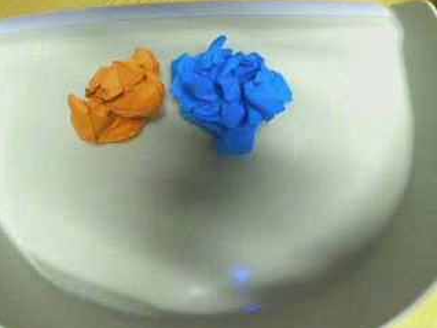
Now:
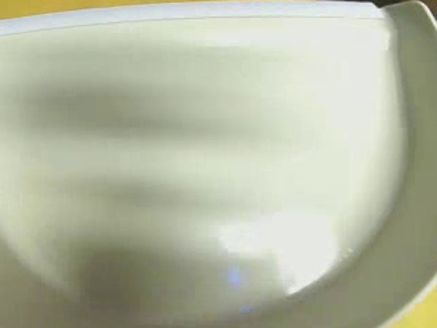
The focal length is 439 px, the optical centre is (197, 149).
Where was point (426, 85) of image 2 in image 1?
moved
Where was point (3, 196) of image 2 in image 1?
moved
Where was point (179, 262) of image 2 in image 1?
moved
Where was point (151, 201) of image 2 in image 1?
moved
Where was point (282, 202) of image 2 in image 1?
moved
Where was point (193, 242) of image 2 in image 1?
moved
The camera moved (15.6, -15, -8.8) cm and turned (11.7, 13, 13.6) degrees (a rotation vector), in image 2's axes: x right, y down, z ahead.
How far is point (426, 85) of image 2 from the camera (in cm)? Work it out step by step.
Same point in image 1: it moved, so can't triangulate
Depth ~ 14.6 cm
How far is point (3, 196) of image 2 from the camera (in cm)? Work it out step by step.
Same point in image 1: it moved, so can't triangulate
Depth ~ 14.8 cm
